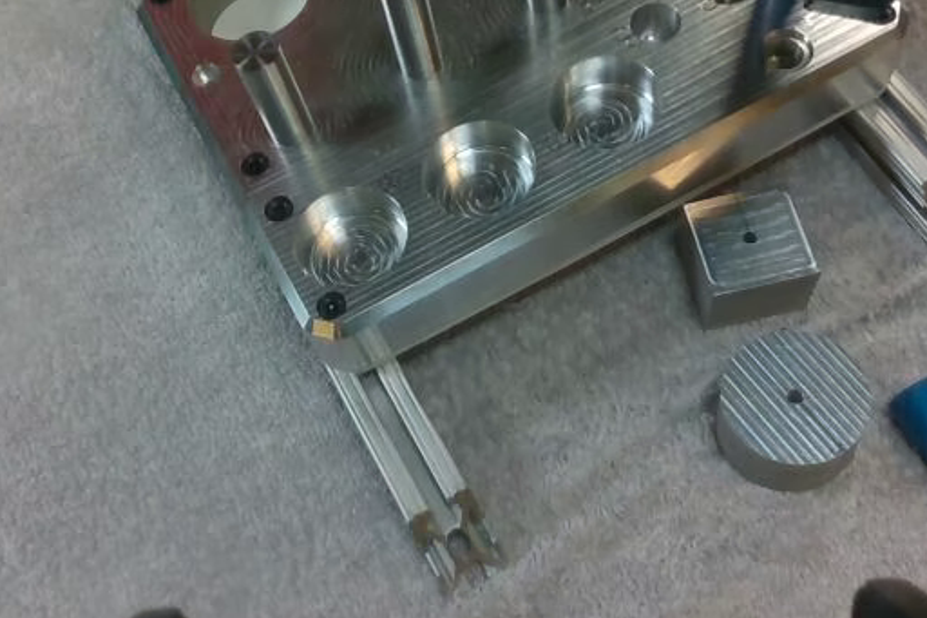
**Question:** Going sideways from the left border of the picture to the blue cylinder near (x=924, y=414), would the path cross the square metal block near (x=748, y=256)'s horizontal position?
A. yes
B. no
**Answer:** A

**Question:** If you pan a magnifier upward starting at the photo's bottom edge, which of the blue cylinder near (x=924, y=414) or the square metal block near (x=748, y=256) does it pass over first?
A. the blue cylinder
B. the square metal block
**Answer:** A

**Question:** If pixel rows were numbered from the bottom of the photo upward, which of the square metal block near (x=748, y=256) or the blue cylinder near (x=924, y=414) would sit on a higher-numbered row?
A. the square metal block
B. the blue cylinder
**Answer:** A

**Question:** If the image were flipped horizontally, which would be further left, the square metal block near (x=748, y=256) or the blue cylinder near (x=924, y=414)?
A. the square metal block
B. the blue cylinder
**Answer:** B

